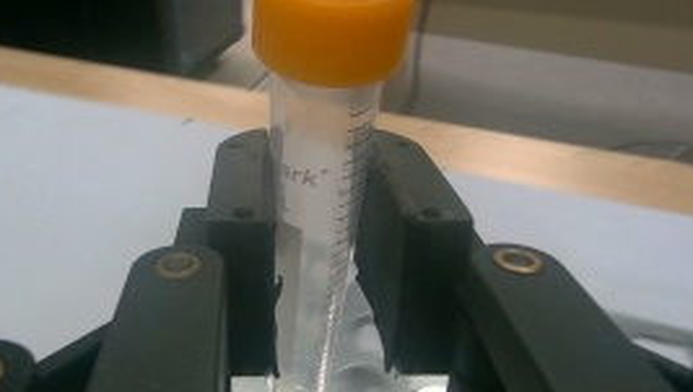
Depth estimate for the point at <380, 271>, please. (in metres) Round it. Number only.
0.1
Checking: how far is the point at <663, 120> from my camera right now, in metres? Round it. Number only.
1.9
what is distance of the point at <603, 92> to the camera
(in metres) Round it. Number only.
2.1
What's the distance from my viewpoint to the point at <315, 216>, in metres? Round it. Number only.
0.1
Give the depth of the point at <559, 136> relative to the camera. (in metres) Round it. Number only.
1.8
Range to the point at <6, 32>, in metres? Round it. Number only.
1.3
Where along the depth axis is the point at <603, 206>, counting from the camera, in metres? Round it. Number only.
0.4
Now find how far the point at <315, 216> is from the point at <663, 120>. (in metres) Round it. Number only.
2.1
